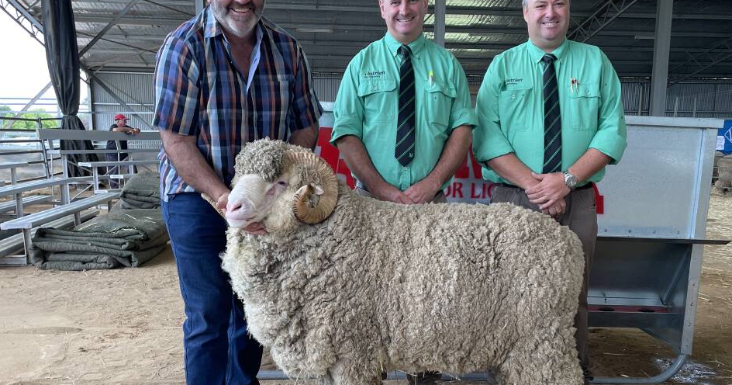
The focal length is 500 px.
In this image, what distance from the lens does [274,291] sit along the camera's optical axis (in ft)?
7.43

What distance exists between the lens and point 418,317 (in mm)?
2235

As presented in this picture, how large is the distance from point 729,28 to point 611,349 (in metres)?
20.7

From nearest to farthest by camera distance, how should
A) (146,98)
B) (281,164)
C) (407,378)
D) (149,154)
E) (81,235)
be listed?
(281,164)
(407,378)
(81,235)
(149,154)
(146,98)

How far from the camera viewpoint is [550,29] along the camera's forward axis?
2559mm

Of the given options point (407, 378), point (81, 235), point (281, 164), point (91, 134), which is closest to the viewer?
point (281, 164)

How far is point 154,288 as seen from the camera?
18.9ft

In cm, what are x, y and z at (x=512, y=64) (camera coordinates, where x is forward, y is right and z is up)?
(270, 80, 70)

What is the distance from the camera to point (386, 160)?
2681mm

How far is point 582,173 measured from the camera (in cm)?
251

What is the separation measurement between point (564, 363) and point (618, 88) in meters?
1.44

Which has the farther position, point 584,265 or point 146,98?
point 146,98

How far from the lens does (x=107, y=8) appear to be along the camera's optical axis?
1675cm

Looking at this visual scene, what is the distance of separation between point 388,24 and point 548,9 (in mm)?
829

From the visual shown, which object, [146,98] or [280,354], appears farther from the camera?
[146,98]

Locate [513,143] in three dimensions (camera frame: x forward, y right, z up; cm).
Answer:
(268, 80, 26)

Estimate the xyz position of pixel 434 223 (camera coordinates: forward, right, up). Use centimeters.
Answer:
(234, 32, -14)

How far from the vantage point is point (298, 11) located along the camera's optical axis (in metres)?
16.7

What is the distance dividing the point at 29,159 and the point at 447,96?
17.5 meters

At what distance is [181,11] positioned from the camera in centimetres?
1627

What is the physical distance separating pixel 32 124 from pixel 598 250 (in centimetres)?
2895

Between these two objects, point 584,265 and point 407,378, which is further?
point 407,378

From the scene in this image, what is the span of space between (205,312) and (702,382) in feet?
11.1
